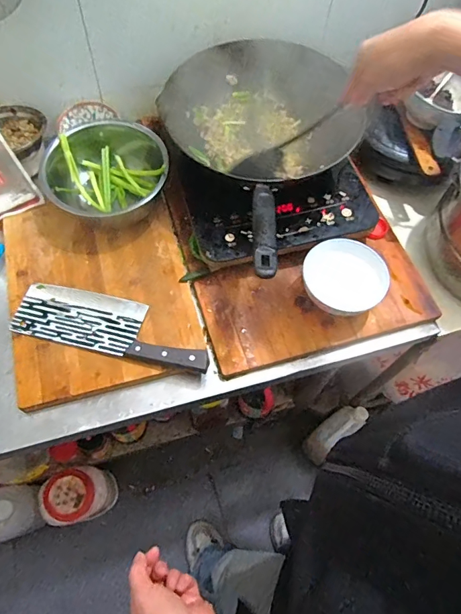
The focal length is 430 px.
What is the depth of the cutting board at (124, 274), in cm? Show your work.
Edges: (46, 202), (46, 408)
Actual size: about 32.9 cm
Size in pixels = 408 - 202 = 206 px
Depth = focal length * actual size / size in pixels = 430 * 32.9 / 206 = 68.7 cm
